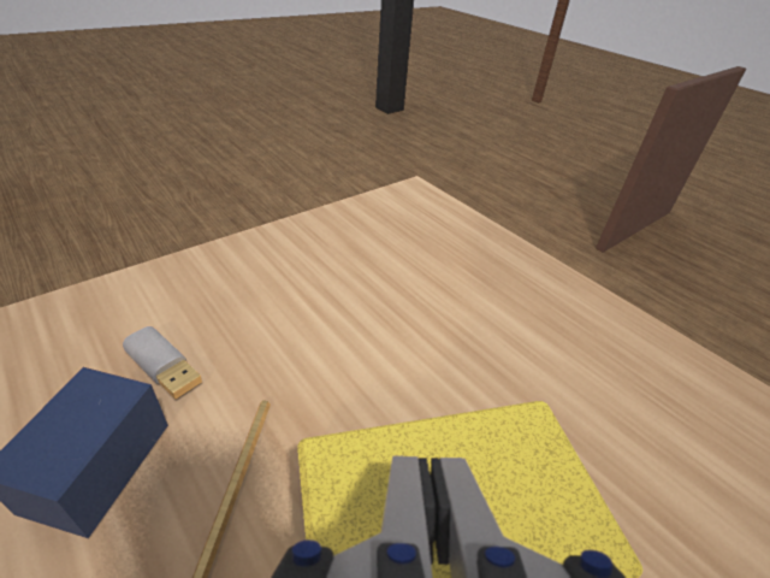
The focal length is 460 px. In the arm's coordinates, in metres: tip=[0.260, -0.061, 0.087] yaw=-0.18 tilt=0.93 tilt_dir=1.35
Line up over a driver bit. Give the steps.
Driver bit: at (231, 494)
Where the gripper would land if lowered straight down: (420, 511)
Error right in the image ≈ -0.059 m
Error up in the image ≈ 0.013 m
Image right, in the arm's axes = (cos(yaw), sin(yaw)) = (cos(-0.18), sin(-0.18)) = (0.984, -0.179)
Image up, in the arm's axes = (-sin(yaw), cos(yaw)) = (0.179, 0.984)
Move = error right * image right + error up * image up = -0.059 * (0.984, -0.179) + 0.013 * (0.179, 0.984) = (-0.056, 0.023) m
Goal = tip + move = (0.260, -0.061) + (-0.056, 0.023) = (0.204, -0.038) m
Distance to move = sqrt((-0.056)^2 + 0.023^2) = 0.061 m
Lined up before moving (within 0.02 m)? 0.061 >= 0.02, so no
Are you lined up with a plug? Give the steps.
Plug: at (161, 361)
Where the gripper would land if lowered straight down: (420, 511)
Error right in the image ≈ -0.099 m
Error up in the image ≈ 0.060 m
Image right, in the arm's axes = (cos(yaw), sin(yaw)) = (cos(-0.18), sin(-0.18)) = (0.984, -0.179)
Image up, in the arm's axes = (-sin(yaw), cos(yaw)) = (0.179, 0.984)
Move = error right * image right + error up * image up = -0.099 * (0.984, -0.179) + 0.060 * (0.179, 0.984) = (-0.087, 0.077) m
Goal = tip + move = (0.260, -0.061) + (-0.087, 0.077) = (0.173, 0.016) m
Distance to move = sqrt((-0.087)^2 + 0.077^2) = 0.116 m
Lined up (within 0.02 m)? 0.116 >= 0.02, so no
